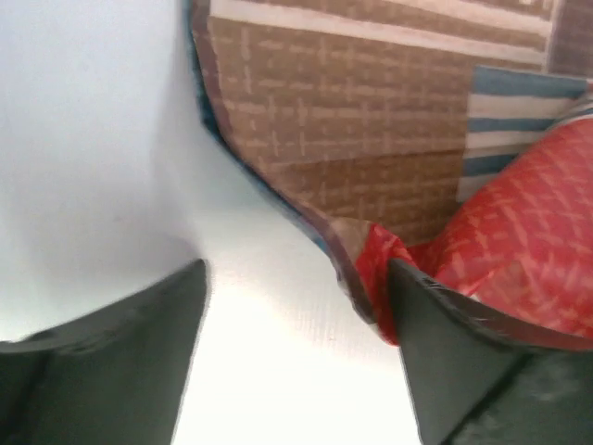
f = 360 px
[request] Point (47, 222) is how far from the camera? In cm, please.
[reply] 11.9cm
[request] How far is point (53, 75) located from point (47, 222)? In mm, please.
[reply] 47mm
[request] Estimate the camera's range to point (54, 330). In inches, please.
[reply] 3.0in
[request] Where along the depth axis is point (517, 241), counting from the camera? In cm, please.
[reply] 14.5cm
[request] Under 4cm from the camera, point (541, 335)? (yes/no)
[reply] no
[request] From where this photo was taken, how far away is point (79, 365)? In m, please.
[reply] 0.060m
